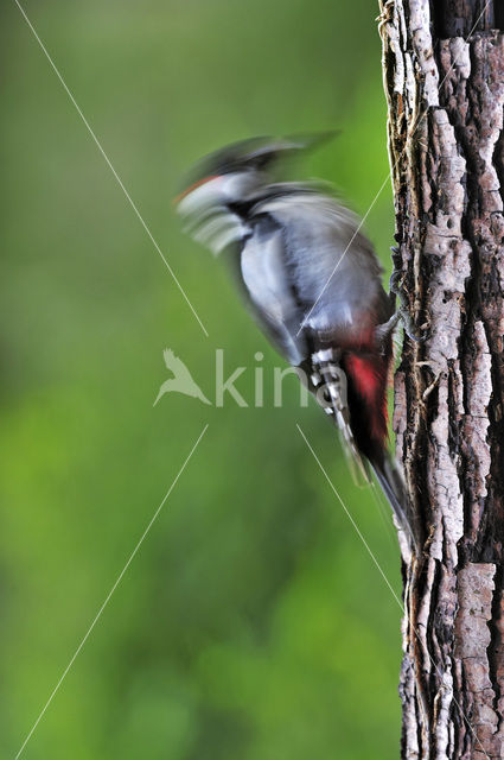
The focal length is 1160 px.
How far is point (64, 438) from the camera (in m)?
0.748
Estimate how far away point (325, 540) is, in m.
0.691
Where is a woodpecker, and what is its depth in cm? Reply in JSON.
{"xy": [307, 289], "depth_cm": 57.3}
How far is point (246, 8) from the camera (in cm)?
71.0
